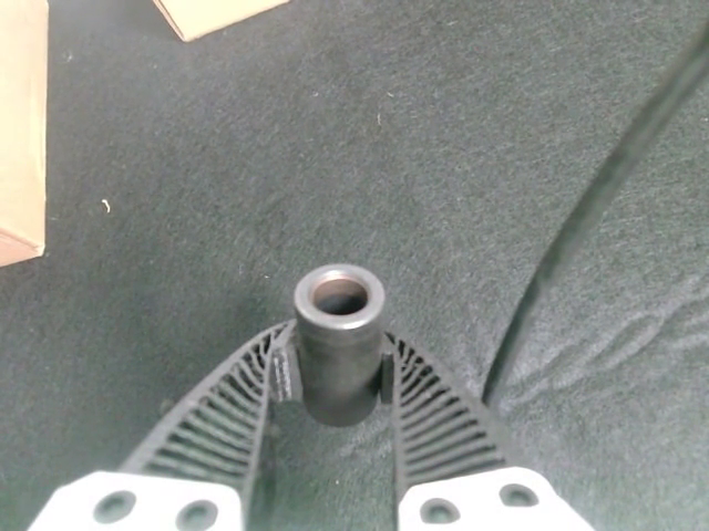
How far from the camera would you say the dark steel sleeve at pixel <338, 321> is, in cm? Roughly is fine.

10

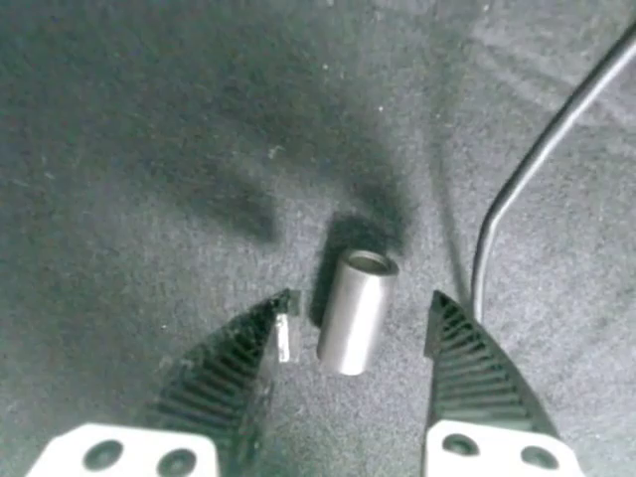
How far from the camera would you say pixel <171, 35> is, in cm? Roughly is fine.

16

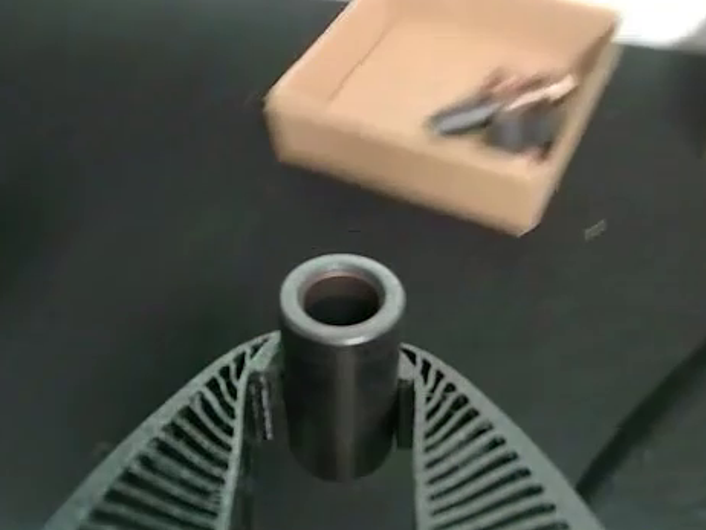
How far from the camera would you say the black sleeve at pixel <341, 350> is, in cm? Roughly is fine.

10

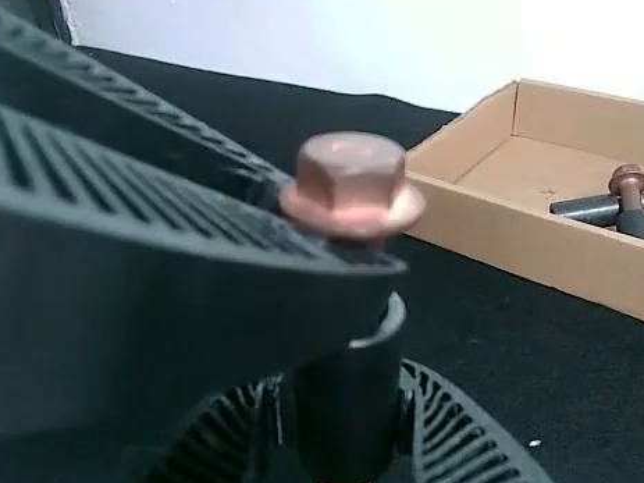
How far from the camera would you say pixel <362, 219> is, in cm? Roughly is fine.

9

